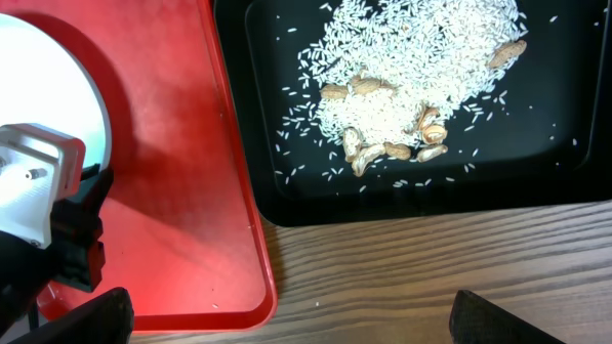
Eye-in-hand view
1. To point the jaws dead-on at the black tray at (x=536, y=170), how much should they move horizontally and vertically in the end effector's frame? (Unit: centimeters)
19.3 centimeters to the right, 2.8 centimeters down
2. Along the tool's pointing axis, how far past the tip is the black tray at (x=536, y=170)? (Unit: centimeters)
17.1 centimeters
